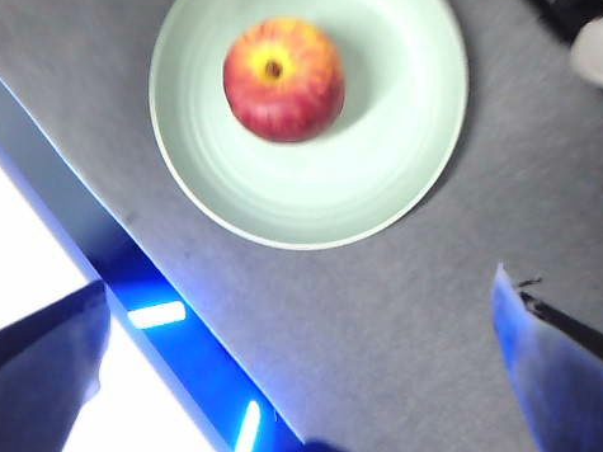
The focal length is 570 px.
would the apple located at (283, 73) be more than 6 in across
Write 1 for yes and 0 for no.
0
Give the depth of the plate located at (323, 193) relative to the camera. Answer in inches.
15 in
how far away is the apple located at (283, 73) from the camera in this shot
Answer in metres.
0.31 m
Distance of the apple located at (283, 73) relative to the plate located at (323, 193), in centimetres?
9 cm
